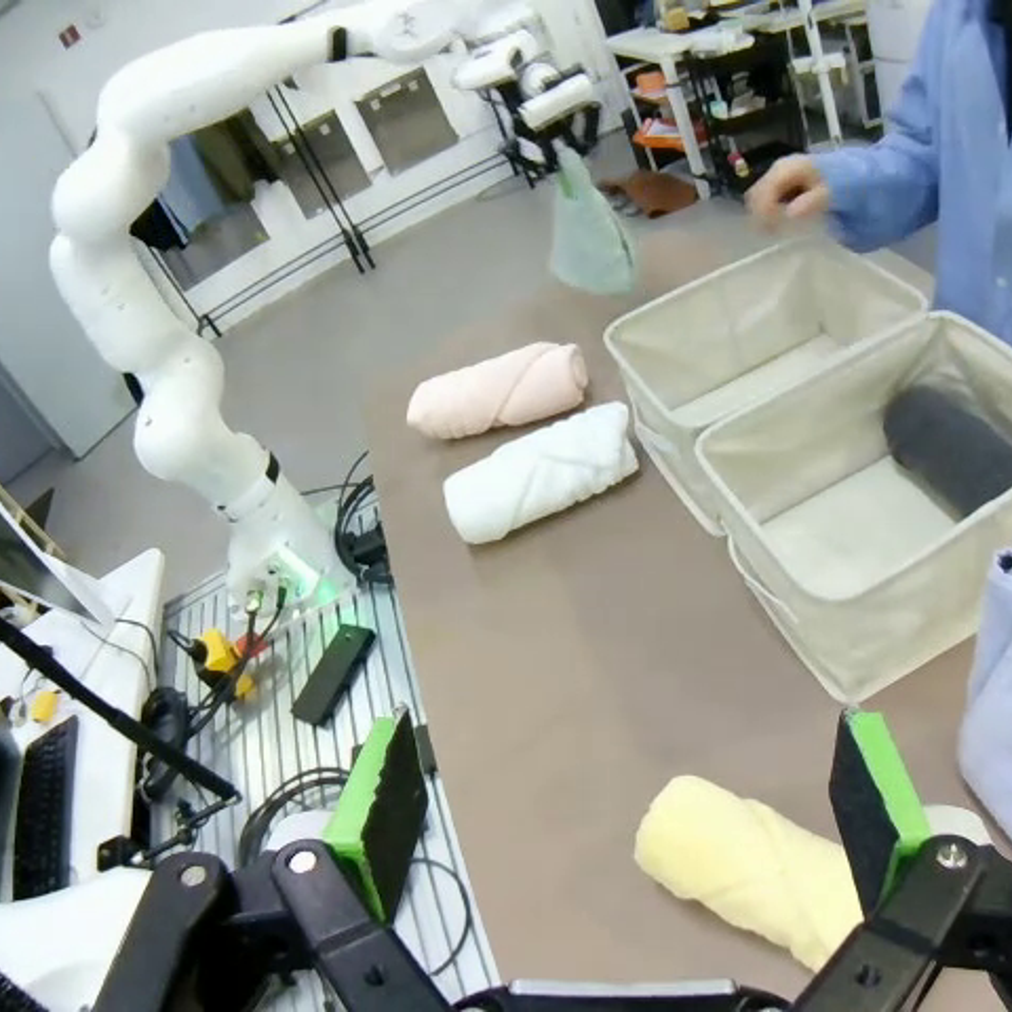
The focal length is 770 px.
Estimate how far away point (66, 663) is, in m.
1.087
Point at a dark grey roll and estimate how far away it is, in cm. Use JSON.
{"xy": [943, 443], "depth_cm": 64.3}
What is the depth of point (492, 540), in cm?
82.1
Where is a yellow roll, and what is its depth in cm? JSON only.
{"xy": [774, 880], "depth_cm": 43.9}
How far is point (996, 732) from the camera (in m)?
0.435
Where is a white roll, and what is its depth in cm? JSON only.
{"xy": [559, 464], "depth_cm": 79.3}
